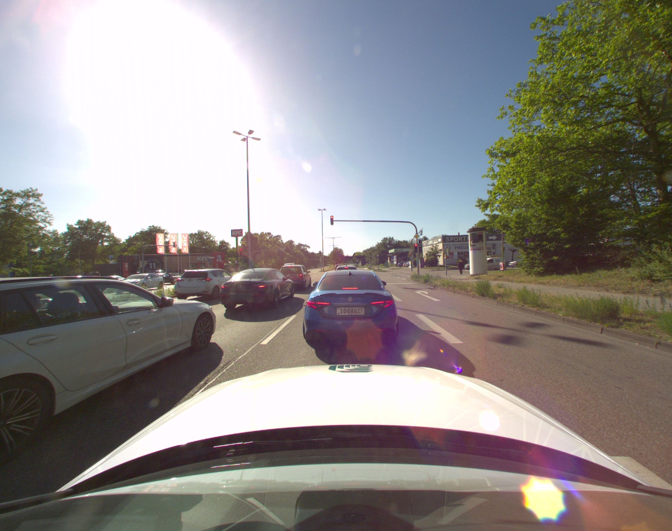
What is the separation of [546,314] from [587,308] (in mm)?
1123

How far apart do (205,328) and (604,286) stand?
1382 centimetres

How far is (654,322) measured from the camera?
4.52 metres

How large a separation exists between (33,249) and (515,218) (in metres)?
36.7

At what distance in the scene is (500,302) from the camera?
9.42 meters

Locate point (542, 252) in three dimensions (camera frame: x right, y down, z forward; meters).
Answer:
(11.48, -0.73, 14.26)

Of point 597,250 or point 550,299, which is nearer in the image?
point 550,299

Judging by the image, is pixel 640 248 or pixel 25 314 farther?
pixel 640 248

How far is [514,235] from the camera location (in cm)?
1548

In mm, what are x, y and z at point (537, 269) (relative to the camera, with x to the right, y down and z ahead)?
(11549, 208, 14730)

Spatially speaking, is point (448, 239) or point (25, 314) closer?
point (25, 314)

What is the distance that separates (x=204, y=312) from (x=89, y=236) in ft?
329

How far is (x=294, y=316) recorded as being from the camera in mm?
7902

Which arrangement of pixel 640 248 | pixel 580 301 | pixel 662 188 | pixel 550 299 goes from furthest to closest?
pixel 662 188, pixel 640 248, pixel 550 299, pixel 580 301

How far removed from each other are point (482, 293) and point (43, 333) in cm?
1232

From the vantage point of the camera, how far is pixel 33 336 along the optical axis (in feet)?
8.12

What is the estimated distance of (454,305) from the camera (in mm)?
9453

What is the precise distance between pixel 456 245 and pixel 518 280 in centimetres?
4197

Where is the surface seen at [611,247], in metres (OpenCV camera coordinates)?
(14.06, -0.91, 12.94)

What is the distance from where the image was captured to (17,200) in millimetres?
22579

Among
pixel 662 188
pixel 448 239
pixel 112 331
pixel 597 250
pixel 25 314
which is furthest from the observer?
pixel 448 239

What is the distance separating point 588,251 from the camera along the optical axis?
12448mm

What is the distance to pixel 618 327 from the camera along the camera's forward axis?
5.31 metres
